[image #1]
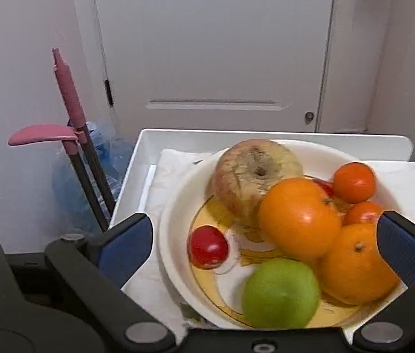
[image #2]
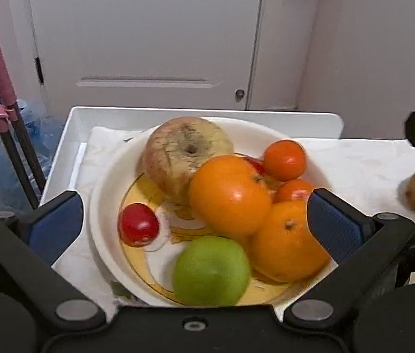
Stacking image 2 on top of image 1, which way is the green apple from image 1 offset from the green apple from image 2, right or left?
right
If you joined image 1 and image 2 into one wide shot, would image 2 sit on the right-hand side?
yes
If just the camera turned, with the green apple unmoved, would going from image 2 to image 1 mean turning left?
yes
